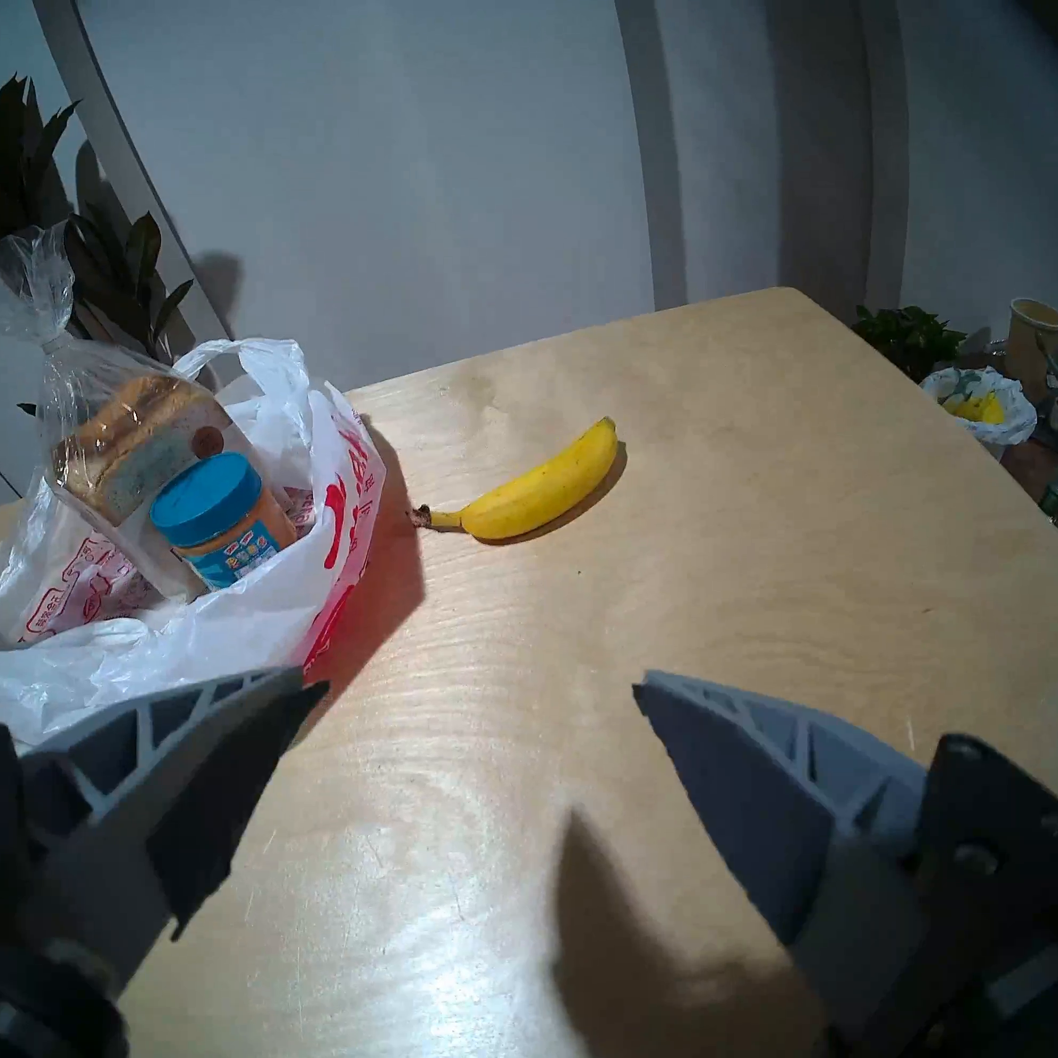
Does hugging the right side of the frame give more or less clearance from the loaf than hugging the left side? More
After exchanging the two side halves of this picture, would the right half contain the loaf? Yes
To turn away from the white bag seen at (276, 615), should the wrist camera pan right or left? Right
